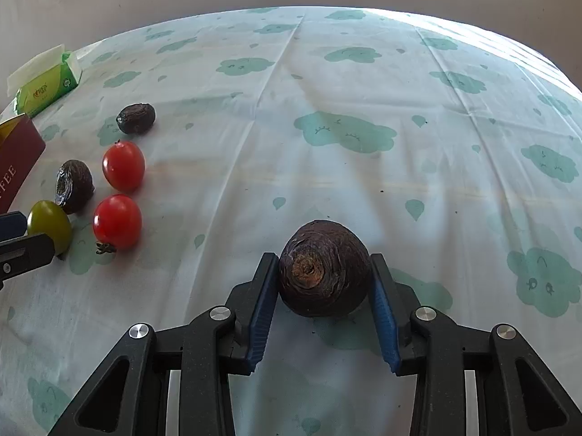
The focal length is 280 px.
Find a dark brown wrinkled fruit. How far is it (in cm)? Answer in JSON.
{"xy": [325, 275], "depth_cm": 10.0}
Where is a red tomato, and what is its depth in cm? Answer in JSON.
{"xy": [122, 163], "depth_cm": 14.4}
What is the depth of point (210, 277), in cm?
12.4
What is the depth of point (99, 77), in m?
0.304
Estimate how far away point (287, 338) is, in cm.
10.6
